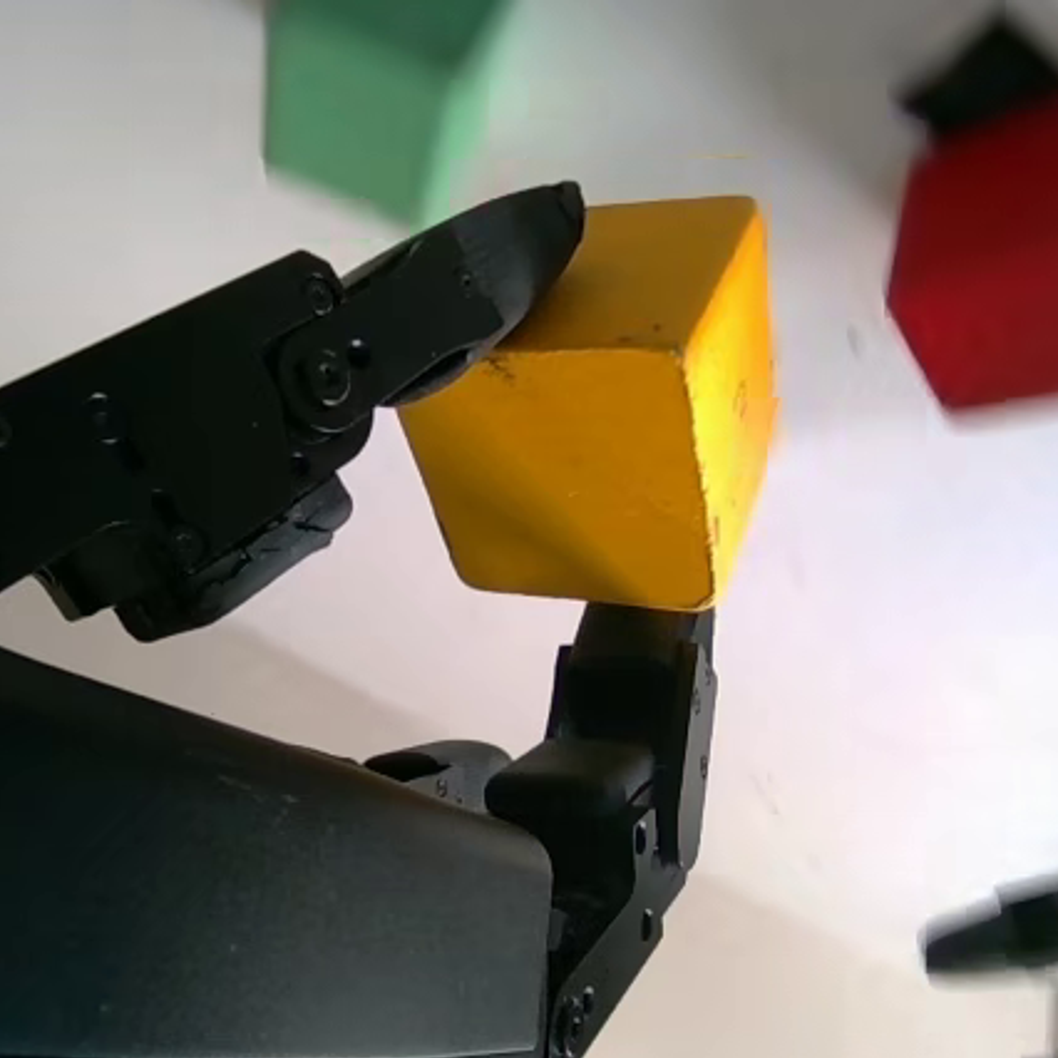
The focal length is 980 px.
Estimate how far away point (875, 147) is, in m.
0.239
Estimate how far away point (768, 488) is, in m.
0.362
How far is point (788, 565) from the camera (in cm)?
39.9
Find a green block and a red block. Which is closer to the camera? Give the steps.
Green block: at (388, 100), depth ≈ 21.8 cm
Red block: at (1039, 242), depth ≈ 19.5 cm
Compare the depths: 19.5 < 21.8
Closer to the camera: red block
